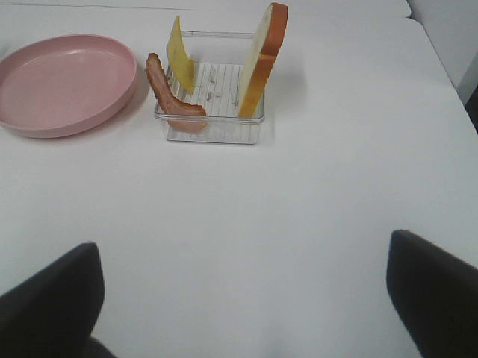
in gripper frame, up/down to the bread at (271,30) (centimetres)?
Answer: 6.4 centimetres up
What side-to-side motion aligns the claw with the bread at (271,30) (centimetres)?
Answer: 4.3 centimetres to the right
